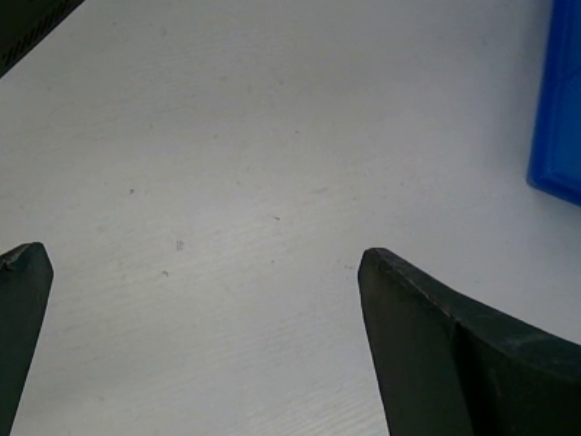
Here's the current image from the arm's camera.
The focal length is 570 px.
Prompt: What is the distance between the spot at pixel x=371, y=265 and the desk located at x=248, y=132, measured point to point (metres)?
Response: 0.254m

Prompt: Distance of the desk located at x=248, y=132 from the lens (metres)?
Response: 0.383m

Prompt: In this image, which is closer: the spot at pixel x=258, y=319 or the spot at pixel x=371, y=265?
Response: the spot at pixel x=371, y=265

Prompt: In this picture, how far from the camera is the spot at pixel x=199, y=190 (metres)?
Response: 0.361m

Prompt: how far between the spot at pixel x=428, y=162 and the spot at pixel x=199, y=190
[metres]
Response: 0.169m

